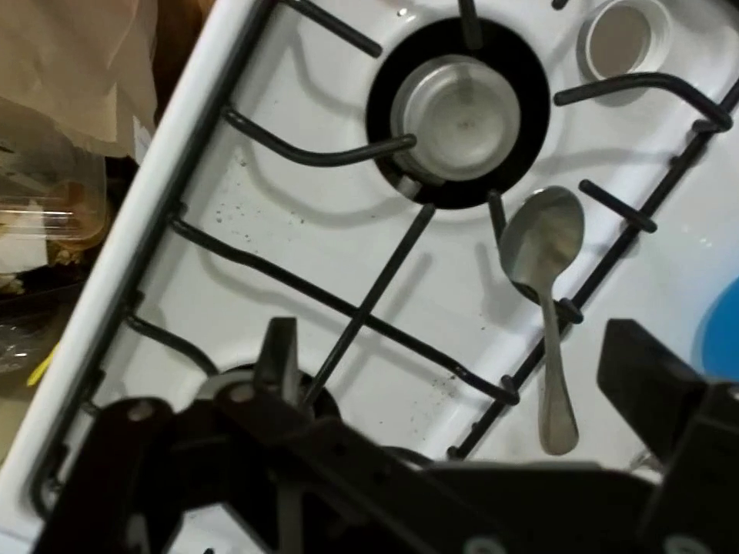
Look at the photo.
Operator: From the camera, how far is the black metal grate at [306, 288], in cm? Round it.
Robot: approximately 33 cm
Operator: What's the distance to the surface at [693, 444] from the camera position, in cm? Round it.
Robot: approximately 9 cm
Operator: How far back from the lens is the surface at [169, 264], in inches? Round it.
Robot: approximately 13 in
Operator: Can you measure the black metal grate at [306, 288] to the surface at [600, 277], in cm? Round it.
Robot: approximately 17 cm
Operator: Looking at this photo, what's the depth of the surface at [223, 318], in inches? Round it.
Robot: approximately 14 in
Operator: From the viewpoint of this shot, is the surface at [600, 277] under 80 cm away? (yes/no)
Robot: yes
